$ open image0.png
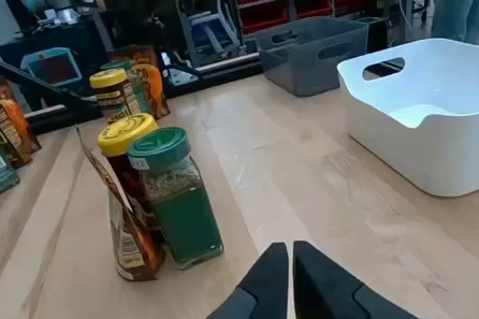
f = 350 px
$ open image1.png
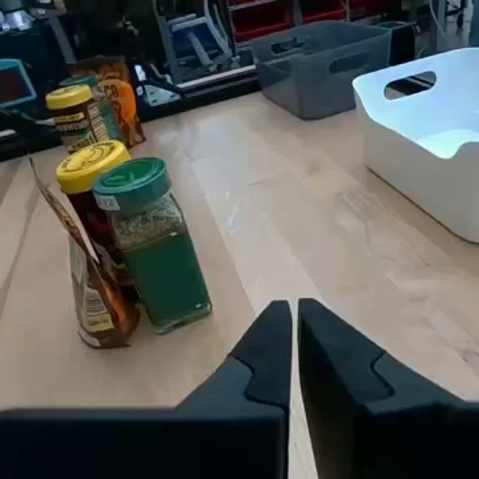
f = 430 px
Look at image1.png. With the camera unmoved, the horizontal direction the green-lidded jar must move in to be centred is right.
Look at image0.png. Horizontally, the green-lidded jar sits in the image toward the left.
